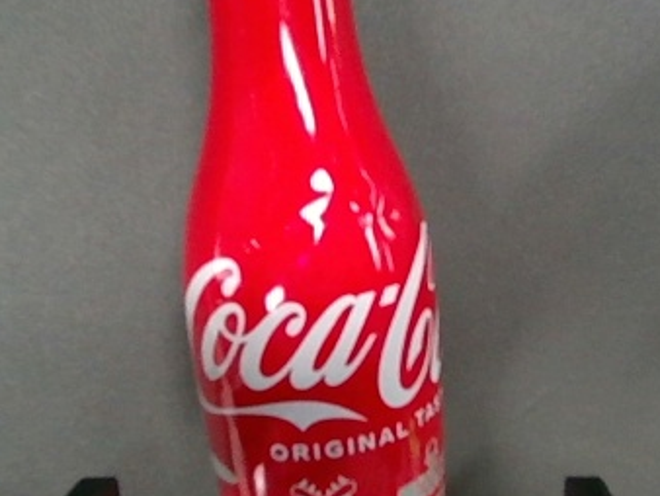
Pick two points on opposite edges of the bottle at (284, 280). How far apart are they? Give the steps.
Physical size ≈ 4.6 cm
Edge pixels: (185, 287), (432, 270)
Size in the image = sqrt((432 - 185)^2 + (287 - 270)^2) = 248 px
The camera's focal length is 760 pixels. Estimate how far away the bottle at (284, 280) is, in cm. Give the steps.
Depth = focal length * physical size / size in the image = 760 * 4.6 / 248 = 14.1 cm
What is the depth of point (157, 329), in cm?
18.0
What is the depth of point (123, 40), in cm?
16.7
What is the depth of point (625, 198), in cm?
19.1
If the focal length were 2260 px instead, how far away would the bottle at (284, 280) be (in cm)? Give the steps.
Depth = focal length * physical size / size in the image = 2260 * 4.6 / 248 = 41.9 cm
